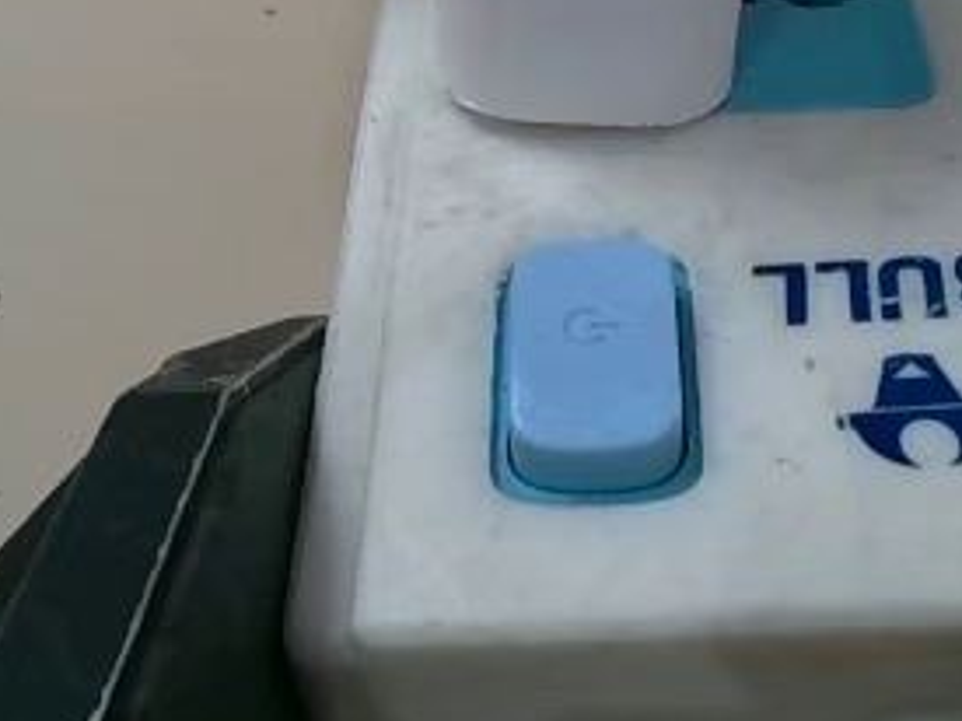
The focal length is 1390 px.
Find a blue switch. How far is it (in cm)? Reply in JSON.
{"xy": [596, 313], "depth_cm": 8.8}
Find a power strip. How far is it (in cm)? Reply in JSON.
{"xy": [932, 547], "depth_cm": 7.8}
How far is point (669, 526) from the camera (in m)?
0.080
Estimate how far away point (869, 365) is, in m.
0.088
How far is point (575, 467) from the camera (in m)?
0.081
